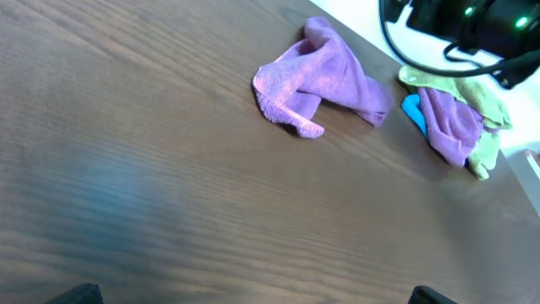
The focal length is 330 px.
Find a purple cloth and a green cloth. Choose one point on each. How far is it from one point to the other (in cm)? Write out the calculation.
Purple cloth: pixel (453, 120), depth ≈ 61.6 cm
Green cloth: pixel (465, 88), depth ≈ 64.3 cm
Offset in the image plane ≈ 7.9 cm
Depth offset = 64.3 − 61.6 = 2.7 cm
Straight-line distance = √(offset in the image plane² + depth offset²) = √(7.9² + 2.7²) = 8.3 cm
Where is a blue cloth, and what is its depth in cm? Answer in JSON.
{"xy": [413, 100], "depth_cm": 63.7}
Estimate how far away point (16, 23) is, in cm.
22.9
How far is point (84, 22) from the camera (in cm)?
26.4
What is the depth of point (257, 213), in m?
0.277
